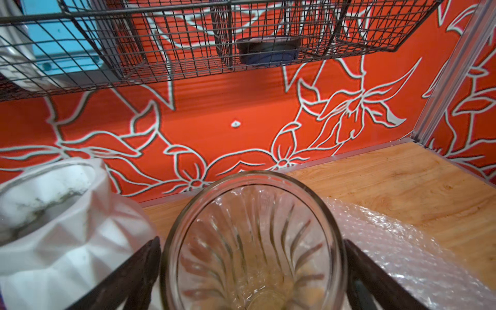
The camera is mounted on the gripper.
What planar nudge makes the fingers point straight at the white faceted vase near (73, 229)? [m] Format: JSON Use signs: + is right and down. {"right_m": -0.091, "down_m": -0.014}
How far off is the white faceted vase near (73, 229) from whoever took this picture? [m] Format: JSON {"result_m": 0.089}
